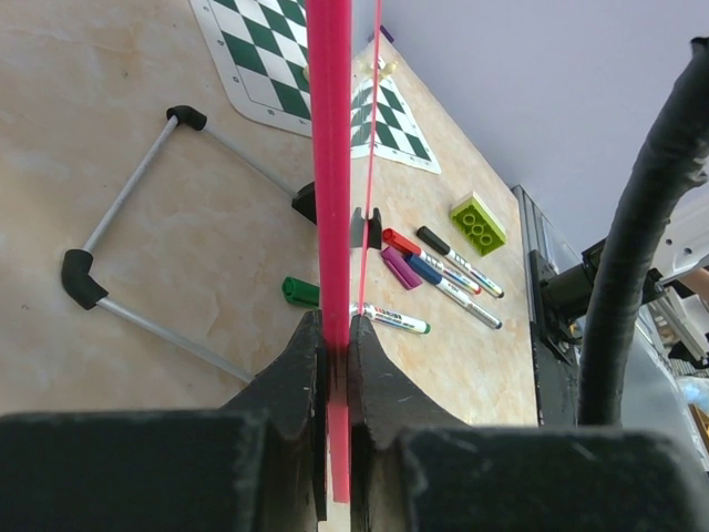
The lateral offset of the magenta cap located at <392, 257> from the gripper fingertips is 4.5 cm right.
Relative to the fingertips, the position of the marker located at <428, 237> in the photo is higher.
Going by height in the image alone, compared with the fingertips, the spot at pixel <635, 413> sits lower.
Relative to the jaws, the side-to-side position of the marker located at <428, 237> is 8.7 cm right.
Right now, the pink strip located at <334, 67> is 9.3 cm from the gripper tips.
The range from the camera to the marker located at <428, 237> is 46.3 cm.
